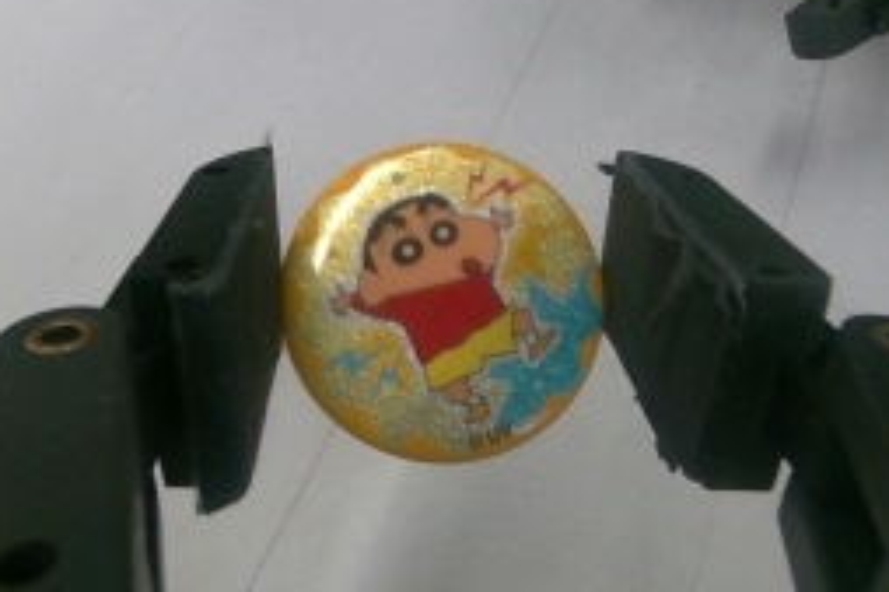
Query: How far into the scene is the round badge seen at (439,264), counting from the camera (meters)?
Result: 0.094
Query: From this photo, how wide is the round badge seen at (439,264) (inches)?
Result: 1.5
